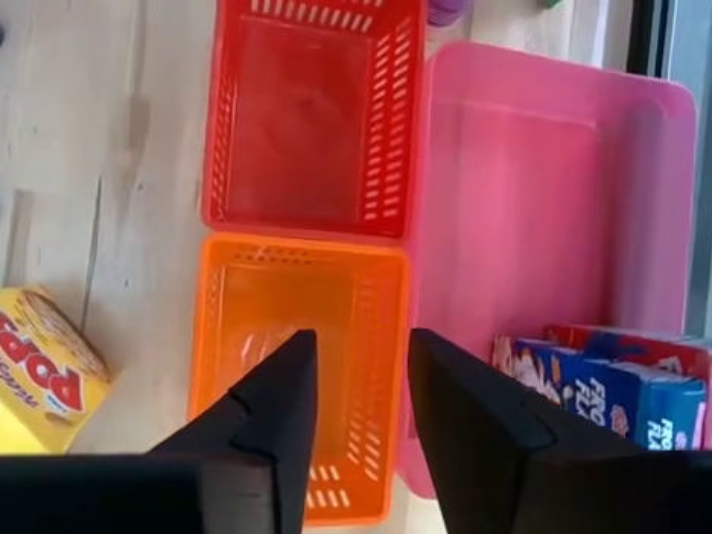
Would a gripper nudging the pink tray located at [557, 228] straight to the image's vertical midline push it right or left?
left

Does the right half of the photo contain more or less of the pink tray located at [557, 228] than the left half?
more

